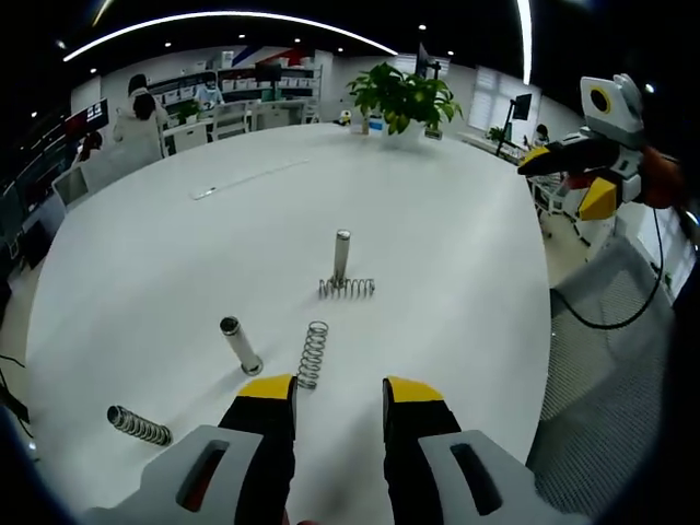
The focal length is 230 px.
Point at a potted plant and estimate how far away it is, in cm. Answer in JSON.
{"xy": [405, 97], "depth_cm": 56.8}
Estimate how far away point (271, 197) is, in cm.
35.6
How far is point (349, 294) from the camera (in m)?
0.217
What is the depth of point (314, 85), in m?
4.938
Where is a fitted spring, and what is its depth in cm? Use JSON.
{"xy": [353, 289], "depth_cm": 22.3}
